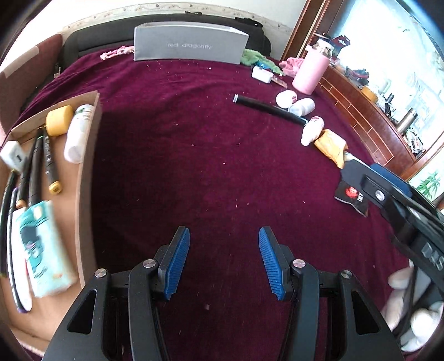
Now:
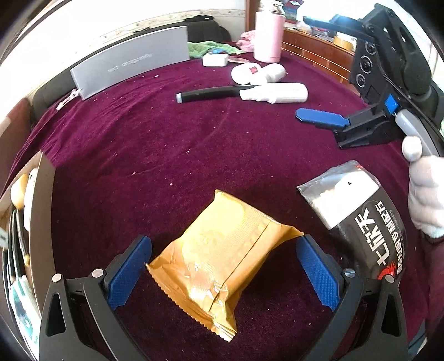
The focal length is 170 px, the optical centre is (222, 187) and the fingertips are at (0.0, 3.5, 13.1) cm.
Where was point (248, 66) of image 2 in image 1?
[291, 95]
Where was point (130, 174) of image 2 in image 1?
[190, 144]
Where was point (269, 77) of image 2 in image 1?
[304, 109]
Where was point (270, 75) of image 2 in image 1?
[304, 107]
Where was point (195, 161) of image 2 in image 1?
[243, 154]
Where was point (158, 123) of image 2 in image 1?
[215, 113]
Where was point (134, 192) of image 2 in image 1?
[193, 159]
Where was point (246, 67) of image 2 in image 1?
[289, 95]
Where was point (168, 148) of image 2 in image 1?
[222, 136]
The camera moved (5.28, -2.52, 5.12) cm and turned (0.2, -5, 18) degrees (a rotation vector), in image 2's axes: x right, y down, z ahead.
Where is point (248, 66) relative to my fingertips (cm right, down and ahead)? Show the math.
Match in image 1: (291, 95)
Lens distortion: too large to triangulate
Estimated depth ≈ 22.1 cm
Right of the camera ≈ 4.1 cm
Down from the camera ≈ -19.5 cm
Offset = (right, down, depth) - fingertips = (4.1, -19.5, 22.1) - (0.0, 3.5, 13.1) = (4.1, -23.0, 9.0) cm
Between the fingers? no
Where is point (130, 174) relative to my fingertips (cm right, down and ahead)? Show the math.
Match in image 1: (190, 144)
Lens distortion: too large to triangulate
Estimated depth ≈ 14.4 cm
Right of the camera ≈ -8.7 cm
Down from the camera ≈ -1.3 cm
Offset = (right, down, depth) - fingertips = (-8.7, -1.3, 14.4) - (0.0, 3.5, 13.1) = (-8.7, -4.8, 1.3) cm
Between the fingers? no
